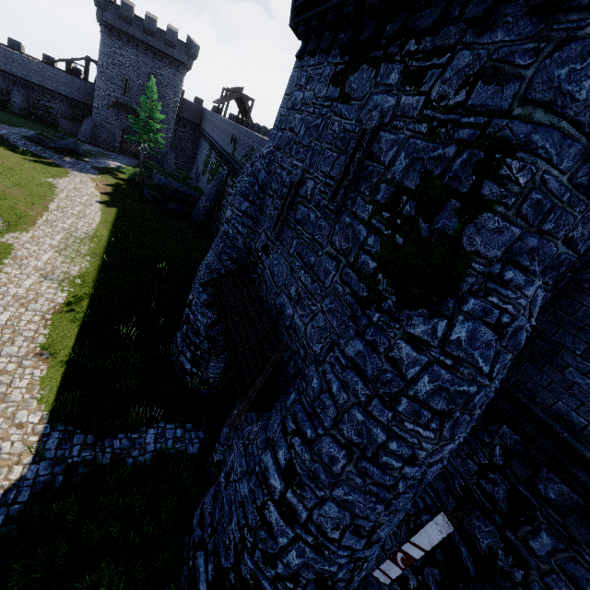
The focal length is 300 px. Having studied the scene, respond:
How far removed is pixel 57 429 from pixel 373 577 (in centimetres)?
1041

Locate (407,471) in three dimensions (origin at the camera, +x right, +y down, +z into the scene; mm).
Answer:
(1809, 2852, 4766)

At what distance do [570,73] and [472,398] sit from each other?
160 inches

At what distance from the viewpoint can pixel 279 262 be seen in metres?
8.61

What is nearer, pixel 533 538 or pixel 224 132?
pixel 533 538

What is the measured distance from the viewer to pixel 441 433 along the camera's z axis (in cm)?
451

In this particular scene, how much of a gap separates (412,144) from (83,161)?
39.0 meters

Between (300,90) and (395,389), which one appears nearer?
(395,389)

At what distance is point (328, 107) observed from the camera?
25.0ft

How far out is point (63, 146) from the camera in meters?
31.9

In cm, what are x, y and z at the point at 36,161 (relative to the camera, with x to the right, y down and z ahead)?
(-2365, -1219, 2698)

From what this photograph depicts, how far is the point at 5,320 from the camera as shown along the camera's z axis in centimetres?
1173

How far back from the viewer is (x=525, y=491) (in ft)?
18.3

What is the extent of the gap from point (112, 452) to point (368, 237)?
34.3ft

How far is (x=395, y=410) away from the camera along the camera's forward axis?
4.58 m

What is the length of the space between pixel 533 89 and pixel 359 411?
4.90 meters

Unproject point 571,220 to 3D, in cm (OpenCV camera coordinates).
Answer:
(393, -106, 420)

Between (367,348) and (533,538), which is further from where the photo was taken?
(533,538)

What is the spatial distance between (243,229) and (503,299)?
880 centimetres

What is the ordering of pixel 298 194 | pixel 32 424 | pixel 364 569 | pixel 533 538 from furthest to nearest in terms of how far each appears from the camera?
pixel 32 424, pixel 298 194, pixel 364 569, pixel 533 538

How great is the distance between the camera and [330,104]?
24.8ft

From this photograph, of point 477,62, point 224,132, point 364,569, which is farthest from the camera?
point 224,132

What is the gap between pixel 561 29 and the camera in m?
3.37
